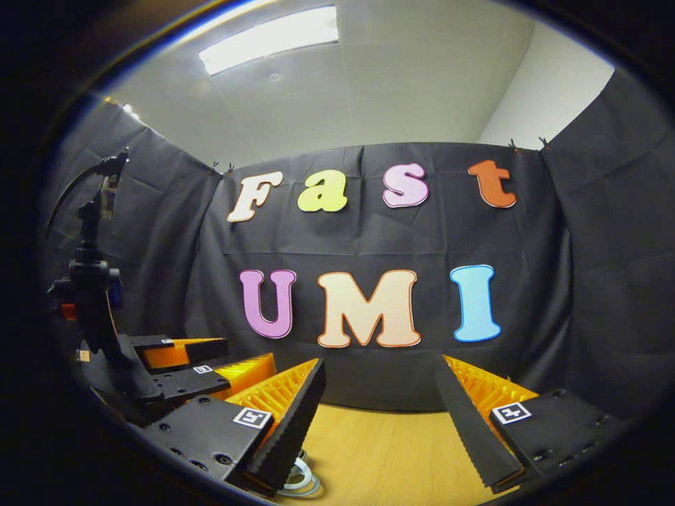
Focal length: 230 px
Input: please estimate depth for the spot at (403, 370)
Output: 667 mm
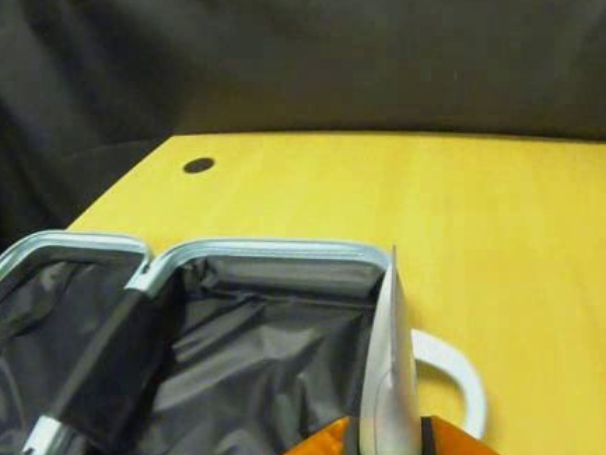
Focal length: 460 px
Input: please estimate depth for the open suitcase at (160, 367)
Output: 364 mm
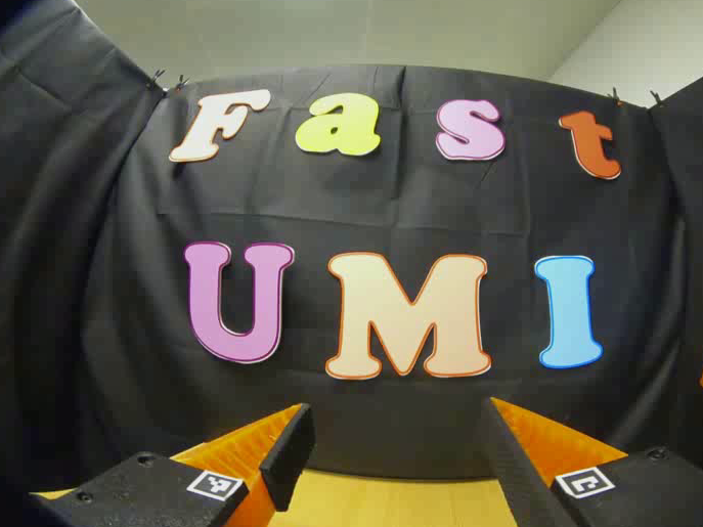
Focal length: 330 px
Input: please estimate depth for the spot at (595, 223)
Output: 626 mm
